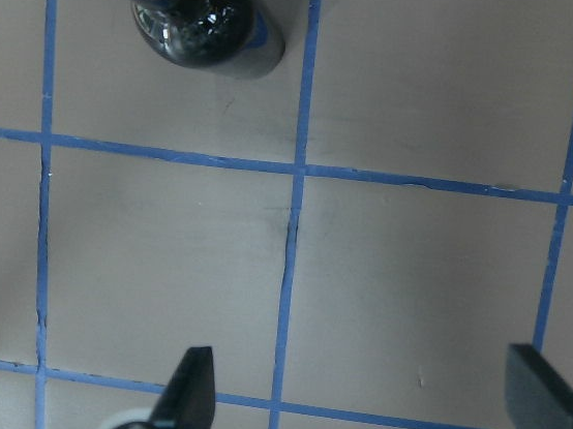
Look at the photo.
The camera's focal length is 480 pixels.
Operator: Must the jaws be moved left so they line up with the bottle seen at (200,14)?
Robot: Yes
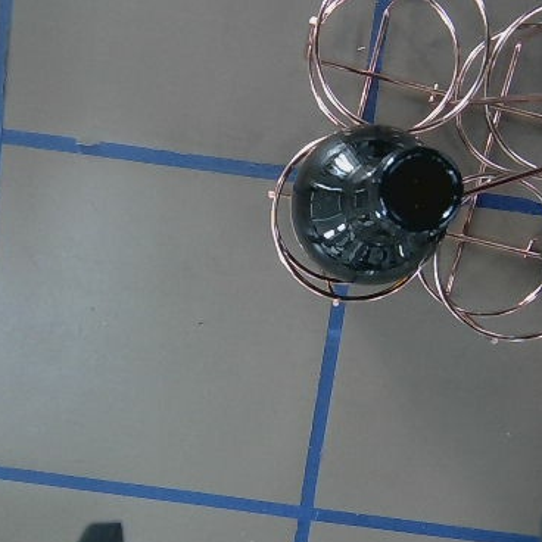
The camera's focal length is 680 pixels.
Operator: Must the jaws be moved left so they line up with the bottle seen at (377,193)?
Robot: No
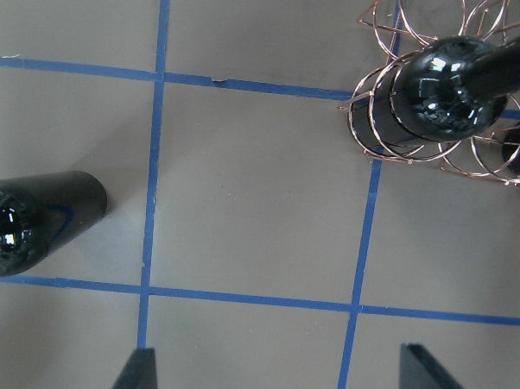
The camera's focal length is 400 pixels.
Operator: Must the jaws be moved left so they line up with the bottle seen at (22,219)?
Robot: Yes
